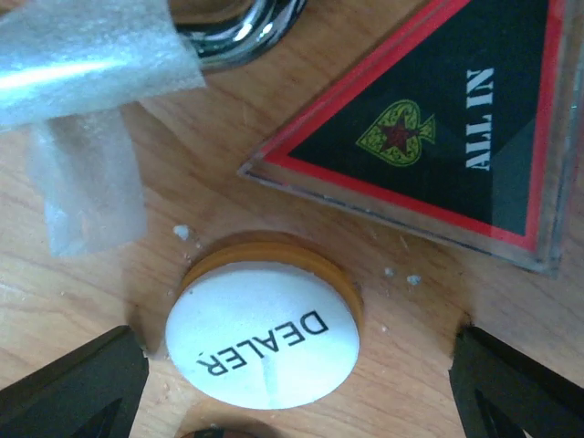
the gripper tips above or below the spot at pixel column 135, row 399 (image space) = above
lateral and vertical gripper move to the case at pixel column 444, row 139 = 27 millimeters right and 56 millimeters up
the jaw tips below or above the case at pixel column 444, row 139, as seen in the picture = below
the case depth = 66 millimeters
